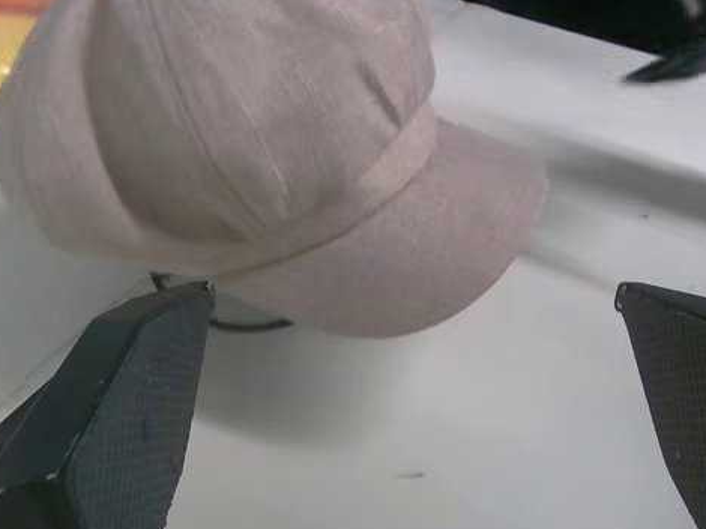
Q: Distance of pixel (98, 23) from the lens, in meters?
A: 0.186 meters
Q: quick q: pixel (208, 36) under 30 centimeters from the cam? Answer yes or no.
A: Yes
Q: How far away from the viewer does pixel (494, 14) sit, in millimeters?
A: 752 millimeters
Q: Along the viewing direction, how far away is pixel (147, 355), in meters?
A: 0.076 meters
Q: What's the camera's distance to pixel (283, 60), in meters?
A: 0.179 meters
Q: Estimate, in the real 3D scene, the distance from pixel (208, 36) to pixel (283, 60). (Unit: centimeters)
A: 2.3 centimeters
